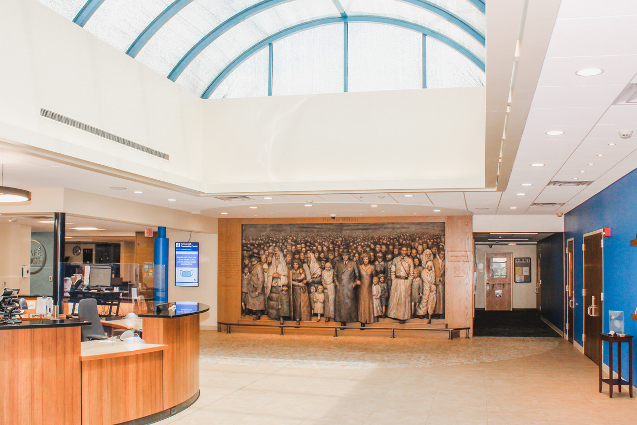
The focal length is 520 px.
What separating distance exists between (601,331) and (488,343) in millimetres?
3271

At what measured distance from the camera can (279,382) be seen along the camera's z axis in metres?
7.58

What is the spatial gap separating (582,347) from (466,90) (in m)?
5.79

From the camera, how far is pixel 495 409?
615cm

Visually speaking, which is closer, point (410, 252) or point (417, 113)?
point (417, 113)

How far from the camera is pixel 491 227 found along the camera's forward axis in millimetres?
12907

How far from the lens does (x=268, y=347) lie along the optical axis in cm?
1095

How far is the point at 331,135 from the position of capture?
9.20 meters

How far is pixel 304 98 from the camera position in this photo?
9.31 metres

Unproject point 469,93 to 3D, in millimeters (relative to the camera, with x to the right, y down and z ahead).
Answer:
(2549, -2003, 8752)

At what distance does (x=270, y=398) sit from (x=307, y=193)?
146 inches

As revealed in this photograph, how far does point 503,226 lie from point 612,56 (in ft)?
33.7

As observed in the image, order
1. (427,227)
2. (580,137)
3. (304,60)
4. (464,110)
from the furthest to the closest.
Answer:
(427,227), (304,60), (464,110), (580,137)

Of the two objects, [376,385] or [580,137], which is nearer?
[580,137]

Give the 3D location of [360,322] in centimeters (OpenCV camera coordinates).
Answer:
(106, 277, 1281)

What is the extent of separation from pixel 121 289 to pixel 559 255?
11281 mm

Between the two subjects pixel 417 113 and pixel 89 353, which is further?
pixel 417 113

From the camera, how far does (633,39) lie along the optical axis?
293 cm

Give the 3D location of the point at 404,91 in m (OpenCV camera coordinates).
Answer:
(1.48, -2.09, 8.96)

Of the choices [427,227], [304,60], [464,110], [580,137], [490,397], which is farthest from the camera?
[427,227]

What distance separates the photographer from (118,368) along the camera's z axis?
5220 millimetres

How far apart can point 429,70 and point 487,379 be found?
18.7 ft

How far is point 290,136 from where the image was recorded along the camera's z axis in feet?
30.6
